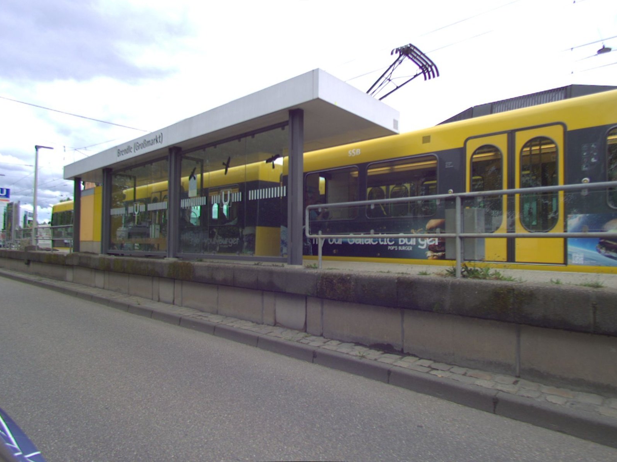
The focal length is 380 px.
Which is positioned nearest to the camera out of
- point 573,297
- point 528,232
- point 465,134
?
point 573,297

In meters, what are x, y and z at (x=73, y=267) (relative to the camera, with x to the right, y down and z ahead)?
(-7.06, 1.07, 11.53)

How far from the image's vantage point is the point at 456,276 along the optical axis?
4150mm

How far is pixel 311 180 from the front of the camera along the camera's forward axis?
9214 millimetres

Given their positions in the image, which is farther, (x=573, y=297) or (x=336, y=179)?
(x=336, y=179)

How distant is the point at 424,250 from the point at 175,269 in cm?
471

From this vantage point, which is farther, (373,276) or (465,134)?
(465,134)

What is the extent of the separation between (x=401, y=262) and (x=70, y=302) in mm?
7865

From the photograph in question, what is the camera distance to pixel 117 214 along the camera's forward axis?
10.1m

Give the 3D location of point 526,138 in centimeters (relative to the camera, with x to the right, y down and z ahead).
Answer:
(334, -138, 590)

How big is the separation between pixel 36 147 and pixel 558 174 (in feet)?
57.7

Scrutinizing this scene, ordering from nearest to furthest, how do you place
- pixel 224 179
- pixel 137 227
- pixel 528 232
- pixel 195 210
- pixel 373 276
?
1. pixel 528 232
2. pixel 373 276
3. pixel 195 210
4. pixel 137 227
5. pixel 224 179

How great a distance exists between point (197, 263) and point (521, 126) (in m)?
5.90

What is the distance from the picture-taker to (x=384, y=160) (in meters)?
7.46

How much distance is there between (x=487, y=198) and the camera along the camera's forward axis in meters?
3.97

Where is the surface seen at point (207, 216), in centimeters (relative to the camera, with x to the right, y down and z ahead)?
(-190, -27, 725)

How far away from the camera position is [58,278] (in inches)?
493

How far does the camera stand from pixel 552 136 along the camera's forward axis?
18.5ft

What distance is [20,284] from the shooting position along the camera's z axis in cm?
1312

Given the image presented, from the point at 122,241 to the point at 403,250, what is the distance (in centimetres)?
716

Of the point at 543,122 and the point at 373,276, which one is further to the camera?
the point at 543,122

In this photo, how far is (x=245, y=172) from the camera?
10.3 m

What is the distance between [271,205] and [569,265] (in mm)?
6758
